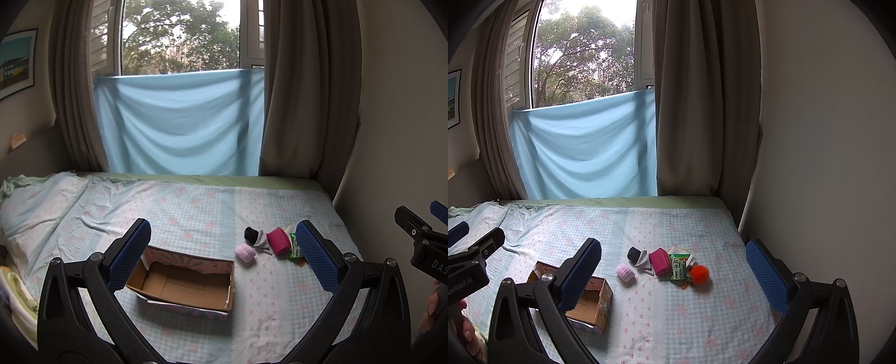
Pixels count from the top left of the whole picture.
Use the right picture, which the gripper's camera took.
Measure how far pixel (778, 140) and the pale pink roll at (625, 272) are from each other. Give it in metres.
Roughly 0.856 metres in a straight line.

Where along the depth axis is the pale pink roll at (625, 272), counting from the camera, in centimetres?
Roughly 56.1 centimetres.

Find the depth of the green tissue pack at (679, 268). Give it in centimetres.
Close to 56.8 centimetres.

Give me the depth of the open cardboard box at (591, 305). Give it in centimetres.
46.4 centimetres.

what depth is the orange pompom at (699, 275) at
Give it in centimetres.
Roughly 54.0 centimetres.

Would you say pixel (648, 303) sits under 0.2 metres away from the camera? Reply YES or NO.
NO

